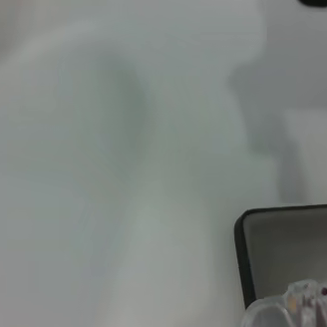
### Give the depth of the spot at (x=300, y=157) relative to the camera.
35.4 cm from the camera.

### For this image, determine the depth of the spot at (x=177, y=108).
35.1 cm from the camera.

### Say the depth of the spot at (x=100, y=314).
The spot at (x=100, y=314) sits about 30.2 cm away.

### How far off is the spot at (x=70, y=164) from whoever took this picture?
Estimated at 32.7 cm.

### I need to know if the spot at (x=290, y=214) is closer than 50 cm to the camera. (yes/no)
Yes

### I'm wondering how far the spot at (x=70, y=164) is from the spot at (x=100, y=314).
About 8.2 cm, straight-line.

